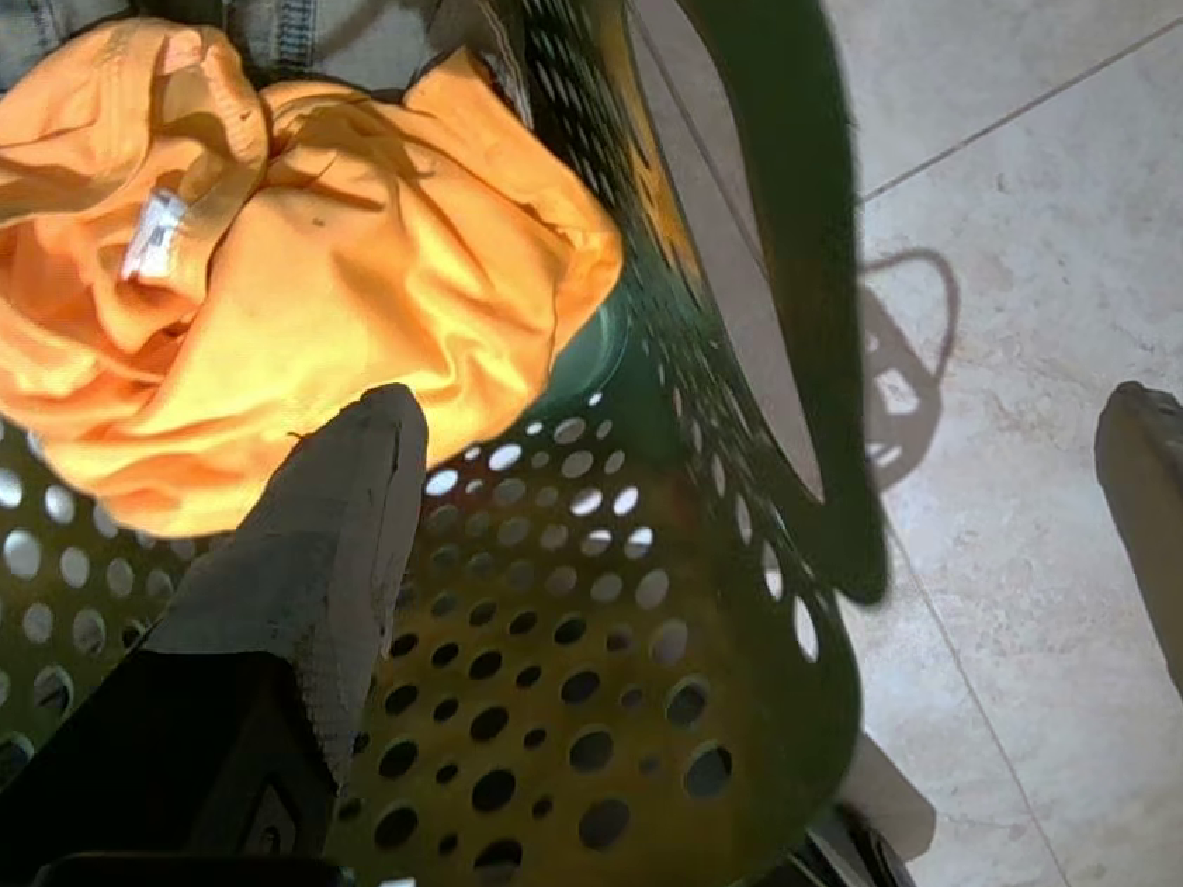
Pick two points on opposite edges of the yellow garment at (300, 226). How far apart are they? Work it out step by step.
Actual size ≈ 18.5 cm
Edge pixels: (4, 413), (500, 101)
Apparent size = sqrt((500 - 4)^2 + (413 - 101)^2) = 586 px
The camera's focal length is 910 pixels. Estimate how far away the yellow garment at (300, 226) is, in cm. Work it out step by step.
Distance = focal length * actual size / apparent size = 910 * 18.5 / 586 = 28.7 cm
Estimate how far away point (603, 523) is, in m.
0.43
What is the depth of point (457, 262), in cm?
30.4
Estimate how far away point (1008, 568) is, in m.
0.68
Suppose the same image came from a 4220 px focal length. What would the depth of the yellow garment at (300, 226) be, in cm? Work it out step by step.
Distance = focal length * actual size / apparent size = 4220 * 18.5 / 586 = 133.2 cm
